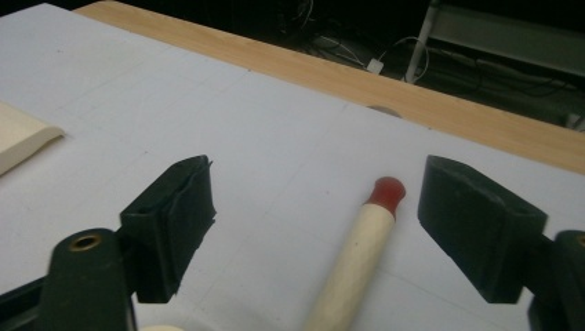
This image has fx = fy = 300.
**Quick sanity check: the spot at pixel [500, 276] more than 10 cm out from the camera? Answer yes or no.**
no

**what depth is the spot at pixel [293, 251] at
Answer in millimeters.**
around 192 mm

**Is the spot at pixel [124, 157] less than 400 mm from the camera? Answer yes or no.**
yes

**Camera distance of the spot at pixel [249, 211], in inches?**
around 8.4 in

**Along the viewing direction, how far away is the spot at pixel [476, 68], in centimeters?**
around 163.4 cm

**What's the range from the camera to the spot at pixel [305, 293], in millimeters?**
around 175 mm

